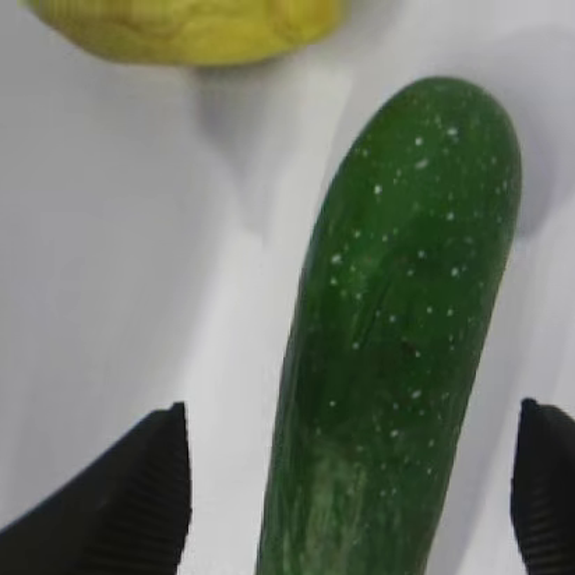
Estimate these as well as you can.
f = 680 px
Q1. Suppose the lemon at 186,28 got nudged directly away from the cucumber at 394,378. Would it move to the left or right in the image?
A1. Left

Q2. In image coordinates where x increases rightward, what sign, negative or positive, does the horizontal displacement from the lemon at 186,28 to the cucumber at 394,378 have?
A2. Positive

